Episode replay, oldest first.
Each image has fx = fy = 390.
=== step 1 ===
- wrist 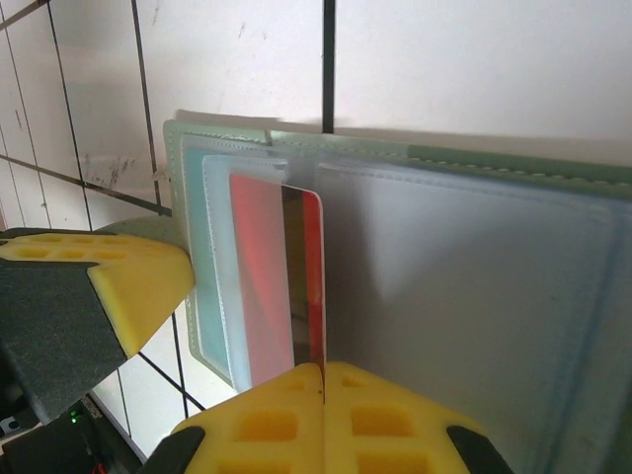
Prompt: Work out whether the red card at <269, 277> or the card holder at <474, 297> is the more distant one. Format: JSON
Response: {"result": "red card"}

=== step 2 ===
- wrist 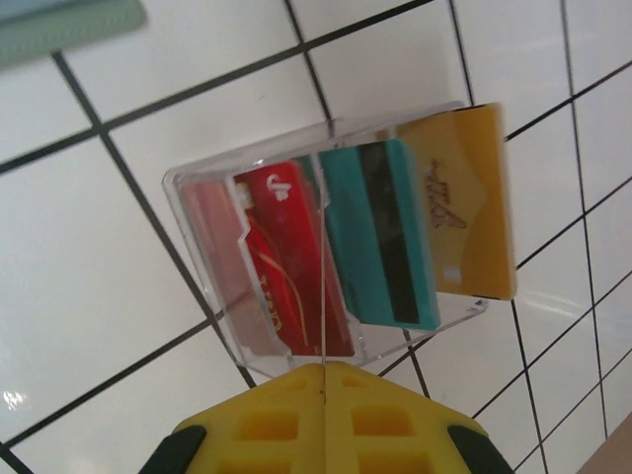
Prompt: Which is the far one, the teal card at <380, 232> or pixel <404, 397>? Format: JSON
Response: {"result": "teal card at <380, 232>"}

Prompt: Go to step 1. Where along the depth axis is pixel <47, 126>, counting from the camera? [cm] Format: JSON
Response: {"result_cm": 25.9}

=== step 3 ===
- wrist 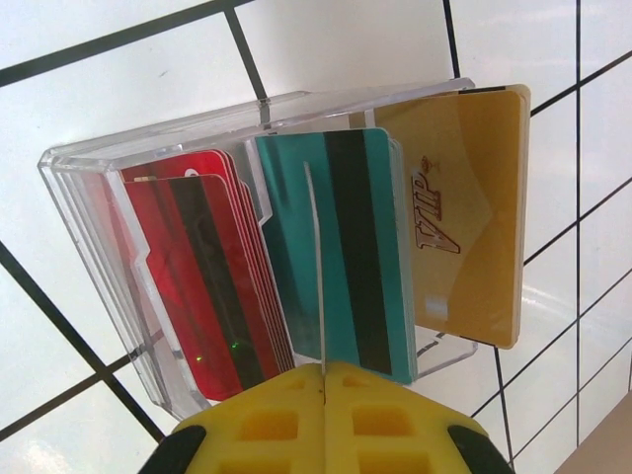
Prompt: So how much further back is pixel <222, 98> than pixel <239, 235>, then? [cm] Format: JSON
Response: {"result_cm": 3.5}

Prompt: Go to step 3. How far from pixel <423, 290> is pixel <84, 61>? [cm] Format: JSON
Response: {"result_cm": 13.5}

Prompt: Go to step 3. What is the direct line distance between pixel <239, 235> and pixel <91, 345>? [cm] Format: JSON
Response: {"result_cm": 8.2}

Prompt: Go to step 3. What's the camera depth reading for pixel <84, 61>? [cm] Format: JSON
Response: {"result_cm": 11.7}

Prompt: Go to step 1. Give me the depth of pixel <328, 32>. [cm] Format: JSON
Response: {"result_cm": 9.2}

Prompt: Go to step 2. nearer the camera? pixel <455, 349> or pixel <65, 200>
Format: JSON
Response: {"result": "pixel <65, 200>"}

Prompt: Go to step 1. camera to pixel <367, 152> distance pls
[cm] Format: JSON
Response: {"result_cm": 9.1}

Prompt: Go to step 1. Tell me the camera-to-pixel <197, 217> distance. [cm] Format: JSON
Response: {"result_cm": 14.9}

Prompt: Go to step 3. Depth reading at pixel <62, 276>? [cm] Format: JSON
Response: {"result_cm": 13.0}

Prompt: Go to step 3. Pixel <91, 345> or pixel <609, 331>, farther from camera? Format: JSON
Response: {"result": "pixel <609, 331>"}

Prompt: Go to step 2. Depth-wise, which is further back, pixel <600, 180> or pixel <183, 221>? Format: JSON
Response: {"result": "pixel <600, 180>"}

